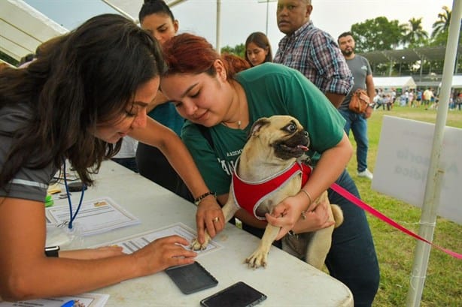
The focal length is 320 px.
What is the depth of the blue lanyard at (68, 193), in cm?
125.6
